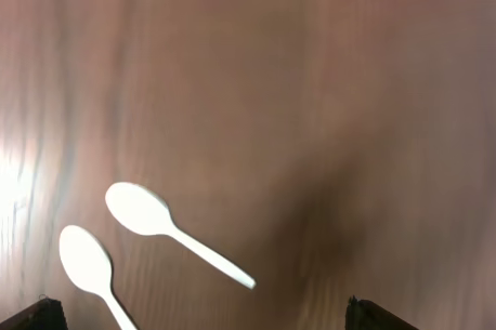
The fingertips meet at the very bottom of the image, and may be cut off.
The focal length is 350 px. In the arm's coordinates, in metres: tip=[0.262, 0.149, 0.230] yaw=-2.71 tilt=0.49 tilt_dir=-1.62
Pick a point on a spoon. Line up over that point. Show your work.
Spoon: at (138, 207)
Spot straight below the gripper: (138, 224)
Offset right in the image ~ -0.001 m
Offset up in the image ~ 0.016 m
Image right, in the arm's axes = (cos(yaw), sin(yaw)) = (cos(-2.71), sin(-2.71)) = (-0.908, -0.418)
Image up, in the arm's axes = (-sin(yaw), cos(yaw)) = (0.418, -0.908)
Move = offset right * image right + offset up * image up = -0.001 * (-0.908, -0.418) + 0.016 * (0.418, -0.908) = (0.008, -0.014) m
Target = tip + move = (0.262, 0.149) + (0.008, -0.014) = (0.270, 0.135) m
Length of the move = sqrt(0.008**2 + (-0.014)**2) = 0.016 m
Already lined up (within 0.02 m)? 0.016 < 0.02, so yes
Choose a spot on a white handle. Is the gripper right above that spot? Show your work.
White handle: at (212, 258)
Spot straight below the gripper: (138, 224)
Offset right in the image ~ 0.071 m
Offset up in the image ~ -0.034 m
Image right, in the arm's axes = (cos(yaw), sin(yaw)) = (cos(-2.71), sin(-2.71)) = (-0.908, -0.418)
Image up, in the arm's axes = (-sin(yaw), cos(yaw)) = (0.418, -0.908)
Move = offset right * image right + offset up * image up = 0.071 * (-0.908, -0.418) + (-0.034) * (0.418, -0.908) = (-0.079, 0.001) m
Target = tip + move = (0.262, 0.149) + (-0.079, 0.001) = (0.183, 0.150) m
Length of the move = sqrt((-0.079)**2 + 0.001**2) = 0.079 m
Lined up (within 0.02 m)? 0.079 >= 0.02, so no
